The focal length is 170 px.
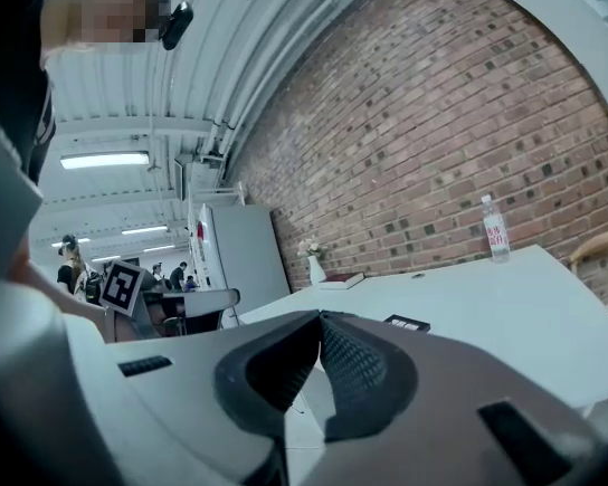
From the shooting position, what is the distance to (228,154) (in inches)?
98.64

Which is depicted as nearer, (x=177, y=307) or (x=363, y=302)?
(x=177, y=307)

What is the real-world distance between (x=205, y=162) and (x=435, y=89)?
2.752m

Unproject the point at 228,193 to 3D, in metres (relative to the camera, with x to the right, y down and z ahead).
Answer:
(-0.937, -0.588, 1.938)

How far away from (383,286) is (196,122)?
8.703 ft

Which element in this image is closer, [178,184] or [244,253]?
[244,253]

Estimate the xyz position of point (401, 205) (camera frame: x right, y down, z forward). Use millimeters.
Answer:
(454, -171, 690)

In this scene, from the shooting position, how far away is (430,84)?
0.422 m

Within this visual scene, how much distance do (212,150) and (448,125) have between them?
8.543 feet

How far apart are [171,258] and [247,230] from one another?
454.8 cm

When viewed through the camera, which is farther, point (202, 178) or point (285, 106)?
point (202, 178)

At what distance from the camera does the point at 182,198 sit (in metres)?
2.919

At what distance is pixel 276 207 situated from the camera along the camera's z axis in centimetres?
153.5

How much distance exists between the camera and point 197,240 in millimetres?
1577

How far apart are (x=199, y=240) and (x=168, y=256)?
400.6cm

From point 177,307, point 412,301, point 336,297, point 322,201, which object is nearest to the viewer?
point 177,307

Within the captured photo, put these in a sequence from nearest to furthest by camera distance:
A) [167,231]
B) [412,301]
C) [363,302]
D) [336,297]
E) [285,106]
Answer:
[412,301] → [363,302] → [336,297] → [285,106] → [167,231]

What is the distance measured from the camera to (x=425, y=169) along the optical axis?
22.45 inches

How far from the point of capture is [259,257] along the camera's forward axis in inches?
54.08

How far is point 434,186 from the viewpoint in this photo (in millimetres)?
559

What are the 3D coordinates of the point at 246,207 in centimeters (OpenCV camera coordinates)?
(-49.8, -30.1, 139.4)

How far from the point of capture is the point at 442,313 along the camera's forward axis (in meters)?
0.319

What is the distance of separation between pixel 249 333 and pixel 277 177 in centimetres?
152.2
